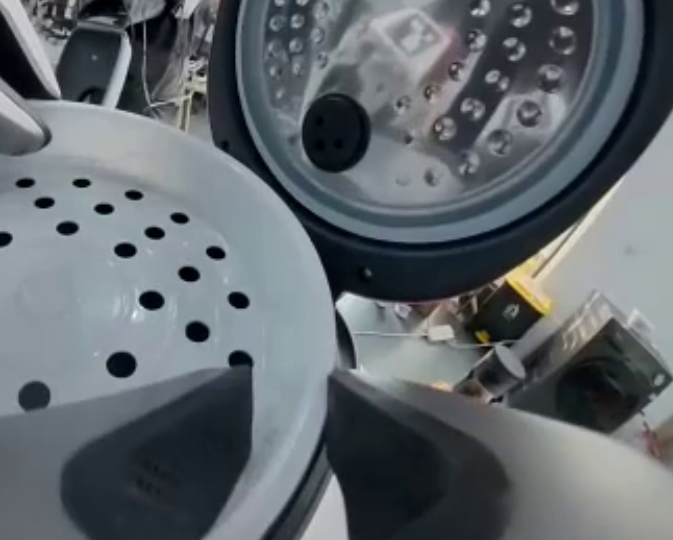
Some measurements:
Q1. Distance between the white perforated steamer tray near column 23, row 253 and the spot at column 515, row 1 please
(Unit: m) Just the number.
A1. 0.257

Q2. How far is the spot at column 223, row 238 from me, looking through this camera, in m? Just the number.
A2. 0.148

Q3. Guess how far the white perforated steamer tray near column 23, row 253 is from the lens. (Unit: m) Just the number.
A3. 0.110

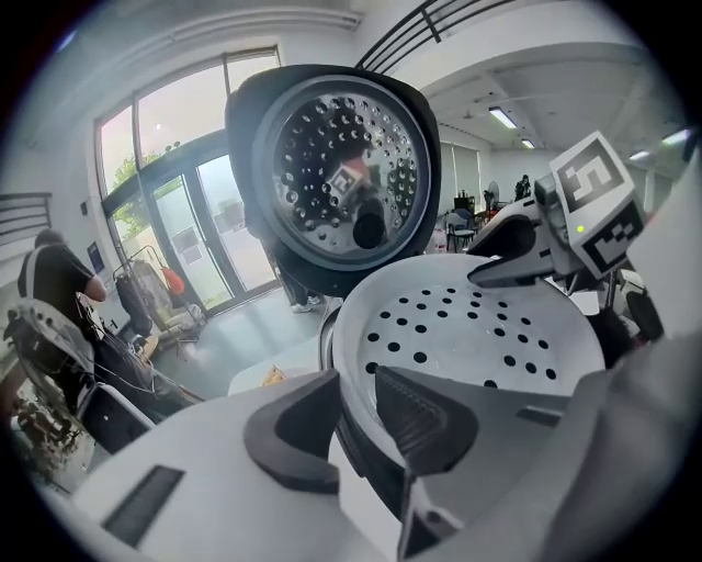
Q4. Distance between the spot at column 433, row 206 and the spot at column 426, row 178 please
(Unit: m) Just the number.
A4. 0.045

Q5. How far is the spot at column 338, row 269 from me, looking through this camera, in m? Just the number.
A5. 0.187

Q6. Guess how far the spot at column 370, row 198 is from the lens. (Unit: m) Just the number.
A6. 0.180

